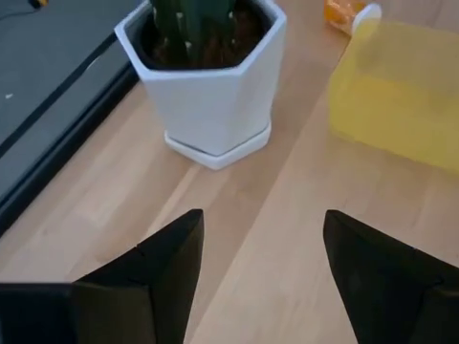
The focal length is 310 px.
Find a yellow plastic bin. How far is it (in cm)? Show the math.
Location: (435, 89)
Endpoints: (425, 163), (449, 33)
Size in the image = √((449 - 425)² + (163 - 33)²) = 132 px
Real size ≈ 14.3 cm
Distance from the camera = focal length × real size / size in the image = 310 × 14.3 / 132 = 33.6 cm
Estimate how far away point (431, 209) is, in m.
0.30
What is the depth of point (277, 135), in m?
0.37
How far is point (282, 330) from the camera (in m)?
0.26
